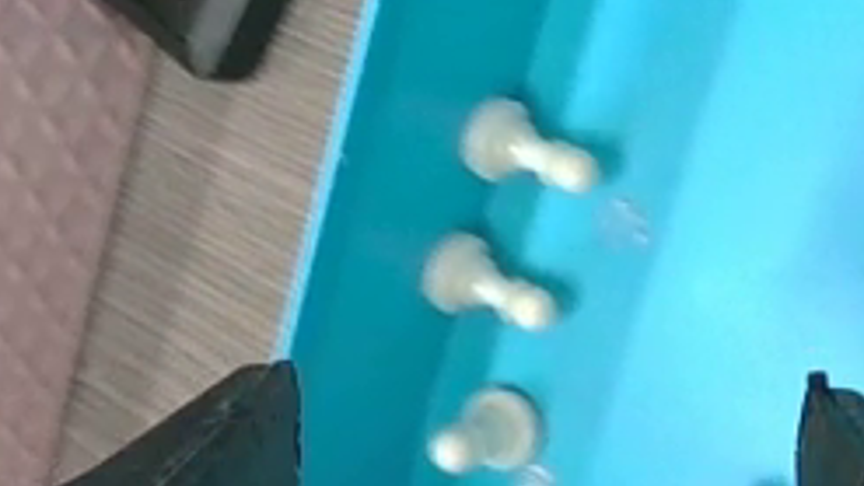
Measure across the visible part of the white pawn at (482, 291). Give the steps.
Real size ≈ 2.5 cm
Endpoints: (431, 252), (534, 331)
Size in pixels = √((534 - 431)² + (331 - 252)²) = 130 px
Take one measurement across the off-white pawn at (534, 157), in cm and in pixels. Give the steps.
Real size ≈ 2.6 cm
Endpoints: (466, 124), (592, 186)
Size in pixels = √((592 - 466)² + (186 - 124)²) = 140 px
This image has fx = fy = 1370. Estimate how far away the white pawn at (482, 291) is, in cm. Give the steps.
Distance = focal length × real size / size in pixels = 1370 × 2.5 / 130 = 26.3 cm
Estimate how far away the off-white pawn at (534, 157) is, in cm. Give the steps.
Distance = focal length × real size / size in pixels = 1370 × 2.6 / 140 = 25.4 cm
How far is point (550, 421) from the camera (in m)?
0.269
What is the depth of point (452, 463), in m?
0.255
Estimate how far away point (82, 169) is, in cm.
30.8
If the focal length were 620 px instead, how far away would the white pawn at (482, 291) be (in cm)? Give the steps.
Distance = focal length × real size / size in pixels = 620 × 2.5 / 130 = 11.9 cm
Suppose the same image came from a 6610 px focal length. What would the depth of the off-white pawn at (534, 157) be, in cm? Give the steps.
Distance = focal length × real size / size in pixels = 6610 × 2.6 / 140 = 122.8 cm
